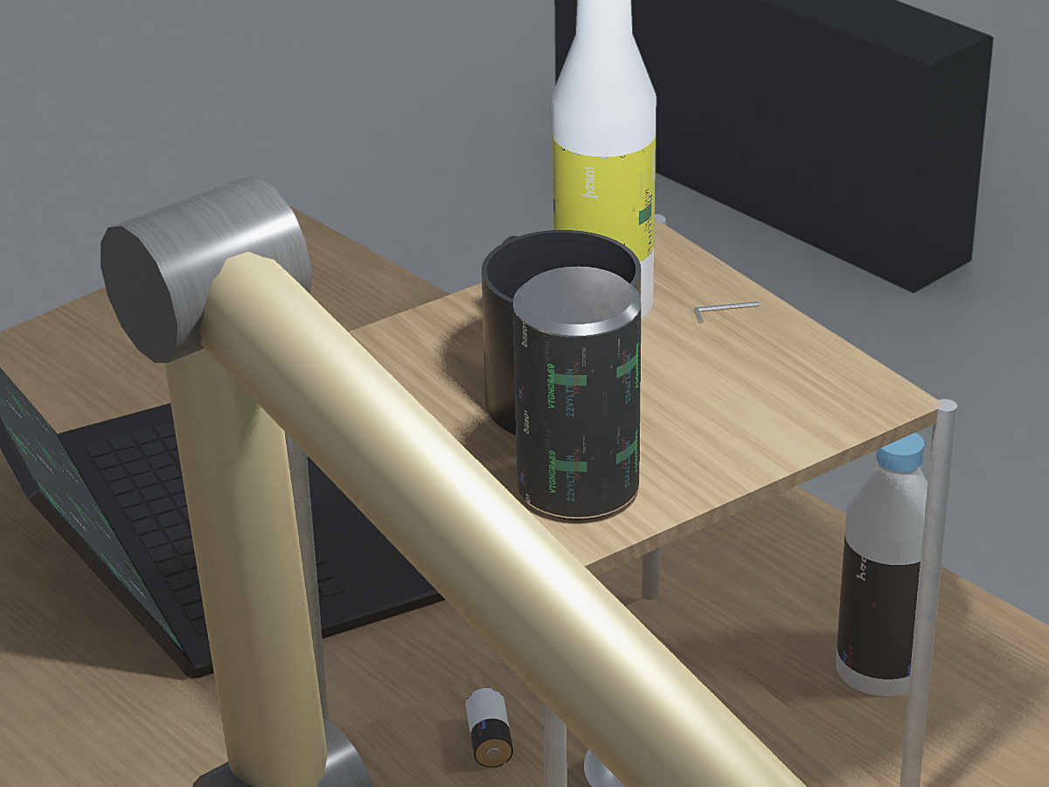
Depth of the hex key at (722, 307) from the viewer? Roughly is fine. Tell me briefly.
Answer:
Depth: 1.4 m.
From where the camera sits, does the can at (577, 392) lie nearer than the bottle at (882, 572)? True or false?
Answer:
True
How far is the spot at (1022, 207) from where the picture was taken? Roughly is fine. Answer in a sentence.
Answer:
The spot at (1022, 207) sits about 4.0 m away.
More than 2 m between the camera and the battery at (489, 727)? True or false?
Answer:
False
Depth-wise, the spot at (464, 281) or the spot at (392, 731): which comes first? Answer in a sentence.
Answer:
That's the spot at (392, 731).
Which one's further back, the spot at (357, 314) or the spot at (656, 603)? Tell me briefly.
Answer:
The spot at (357, 314), I'd say.
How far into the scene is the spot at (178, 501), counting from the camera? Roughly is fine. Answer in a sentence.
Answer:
The spot at (178, 501) sits about 1.8 m away.
